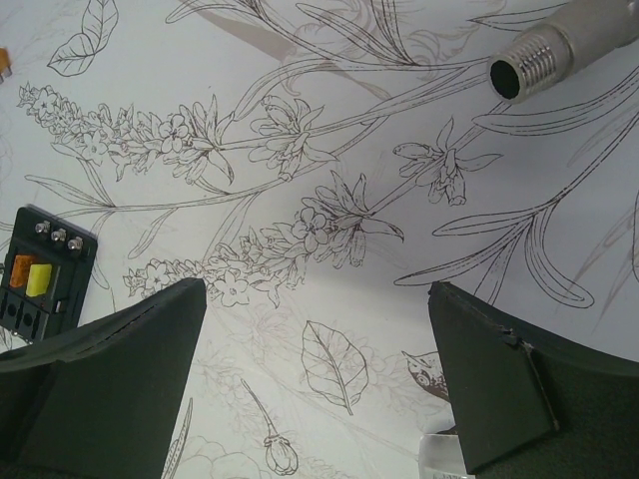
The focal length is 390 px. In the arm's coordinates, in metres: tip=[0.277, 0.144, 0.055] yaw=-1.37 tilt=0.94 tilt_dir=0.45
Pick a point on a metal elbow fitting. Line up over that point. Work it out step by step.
Metal elbow fitting: at (584, 30)
Where the gripper would land: (343, 279)
Error right in the image ≈ 0.095 m
Error up in the image ≈ 0.088 m
Image right, in the arm's axes = (cos(yaw), sin(yaw)) = (cos(-1.37), sin(-1.37)) = (0.199, -0.980)
Image up, in the arm's axes = (-sin(yaw), cos(yaw)) = (0.980, 0.199)
Move = error right × image right + error up × image up = 0.095 × (0.199, -0.980) + 0.088 × (0.980, 0.199) = (0.105, -0.076) m
Target = tip + move = (0.277, 0.144) + (0.105, -0.076) = (0.382, 0.068) m
Distance to move = √(0.105² + (-0.076)²) = 0.130 m
Lined up to begin with (within 0.02 m)? 0.130 ≥ 0.02, so no
